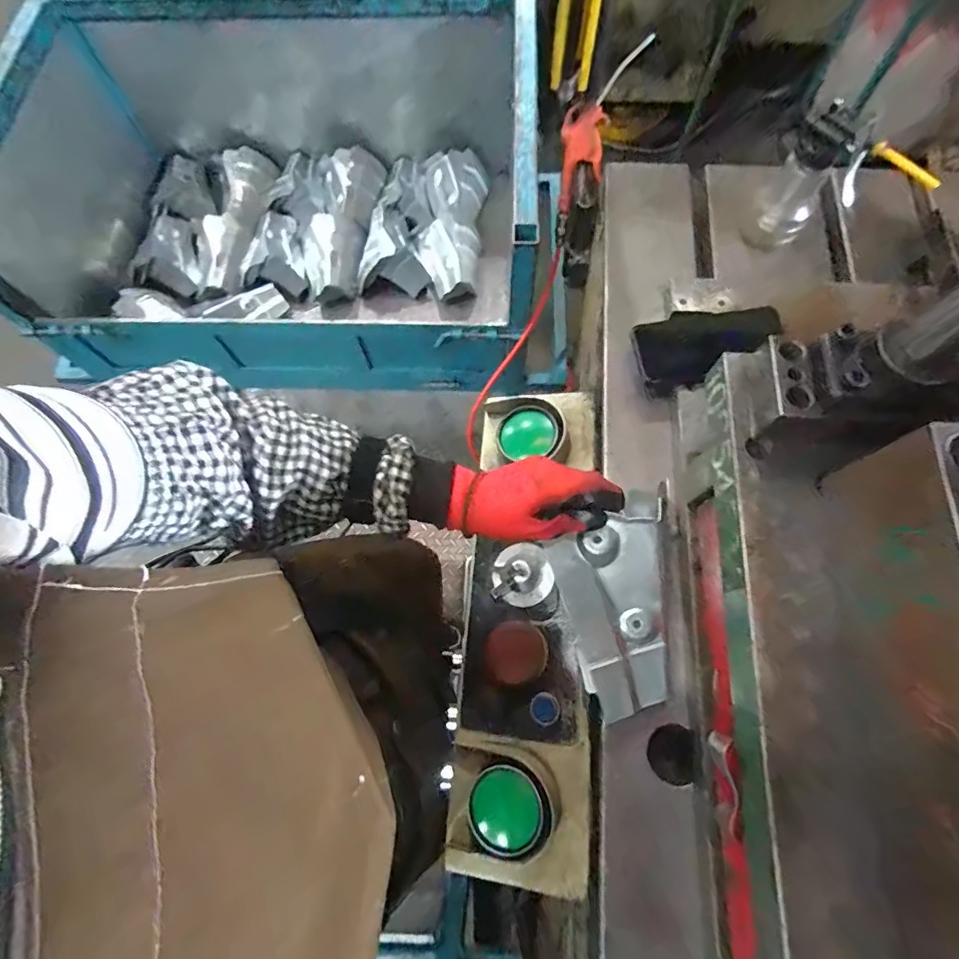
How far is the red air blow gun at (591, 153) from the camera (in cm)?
73.1
